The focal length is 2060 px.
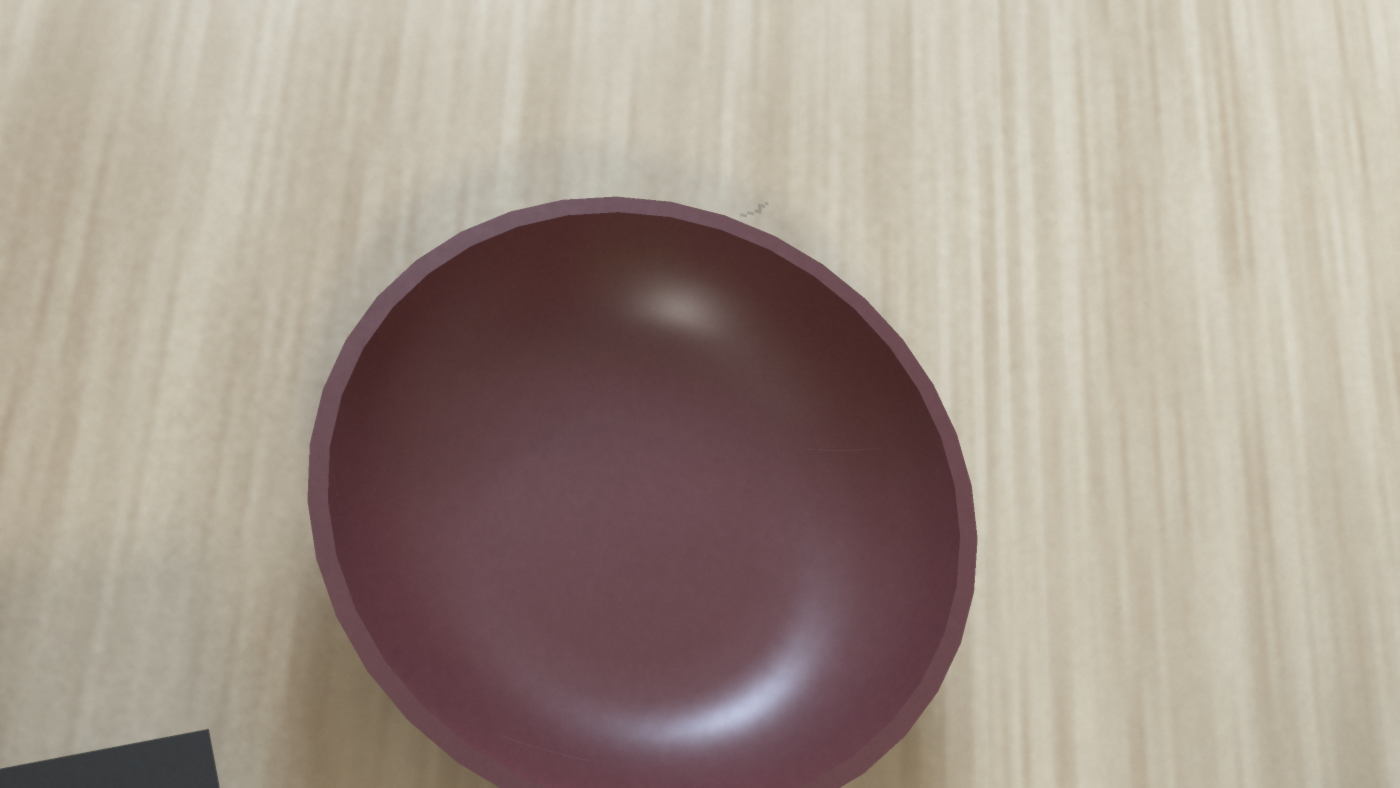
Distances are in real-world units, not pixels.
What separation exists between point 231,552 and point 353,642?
36mm

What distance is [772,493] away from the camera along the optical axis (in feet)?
1.136

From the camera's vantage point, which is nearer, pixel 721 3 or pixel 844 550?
pixel 844 550

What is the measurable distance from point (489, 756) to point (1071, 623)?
0.366ft

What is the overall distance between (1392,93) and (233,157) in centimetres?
23.8

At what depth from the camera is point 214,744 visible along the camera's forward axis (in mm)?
309

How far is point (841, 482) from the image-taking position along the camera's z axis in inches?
13.64

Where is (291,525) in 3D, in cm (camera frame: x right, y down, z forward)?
(-6.5, 2.1, 32.7)

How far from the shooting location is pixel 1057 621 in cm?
35.4

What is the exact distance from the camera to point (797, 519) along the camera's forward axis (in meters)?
0.345

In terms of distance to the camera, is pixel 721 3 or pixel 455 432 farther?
pixel 721 3

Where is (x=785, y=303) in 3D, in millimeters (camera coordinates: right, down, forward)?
(15, -15, 349)

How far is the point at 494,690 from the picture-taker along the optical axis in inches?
12.45

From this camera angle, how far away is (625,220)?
1.123 ft

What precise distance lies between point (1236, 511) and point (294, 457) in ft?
0.553

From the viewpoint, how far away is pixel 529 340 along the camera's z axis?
34.4cm

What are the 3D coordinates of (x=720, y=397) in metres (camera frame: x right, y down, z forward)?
(0.004, 0.001, 0.351)

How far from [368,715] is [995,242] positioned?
14.9cm

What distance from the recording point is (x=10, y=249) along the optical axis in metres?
0.335

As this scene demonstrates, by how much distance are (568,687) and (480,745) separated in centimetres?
2.5
